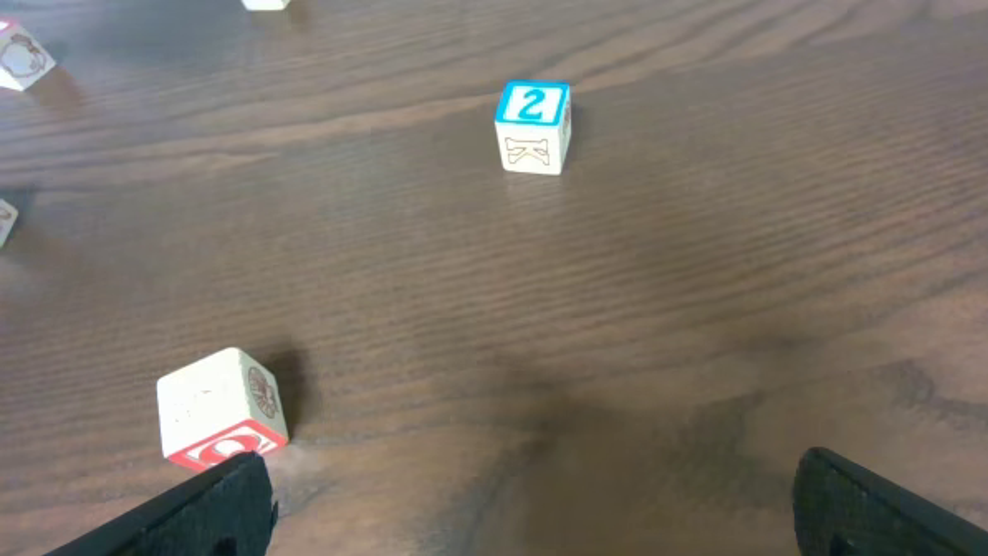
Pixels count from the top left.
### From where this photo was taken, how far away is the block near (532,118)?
23.5 centimeters

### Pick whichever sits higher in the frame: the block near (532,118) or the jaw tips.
the block near (532,118)

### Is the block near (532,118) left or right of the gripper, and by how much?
right by 0.2 centimeters

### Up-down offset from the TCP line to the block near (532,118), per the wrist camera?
up by 4.4 centimeters

